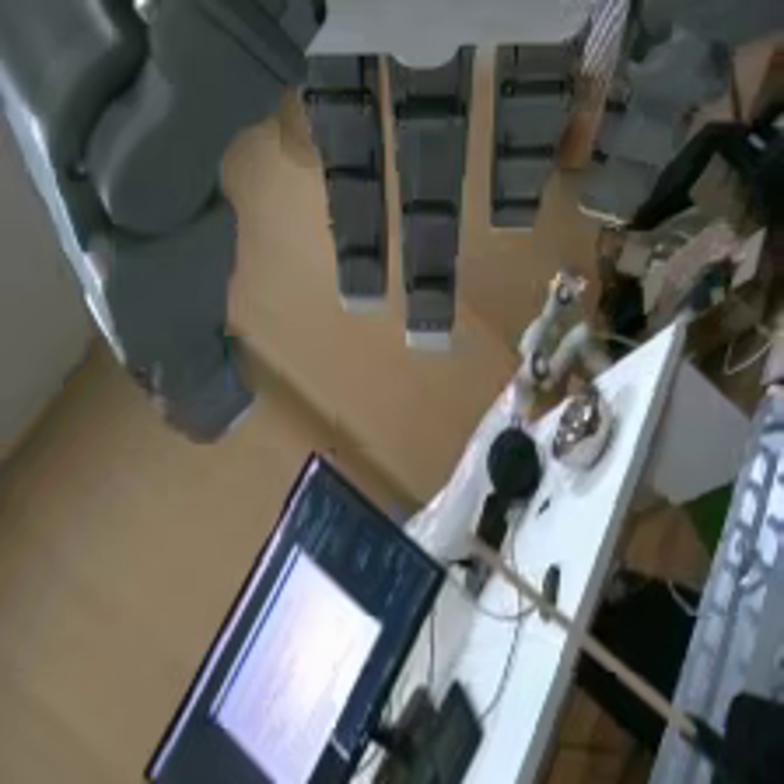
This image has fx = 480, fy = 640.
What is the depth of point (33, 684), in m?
2.268
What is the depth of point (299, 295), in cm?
274.1
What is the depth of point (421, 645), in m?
1.087
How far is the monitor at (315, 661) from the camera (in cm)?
87.2
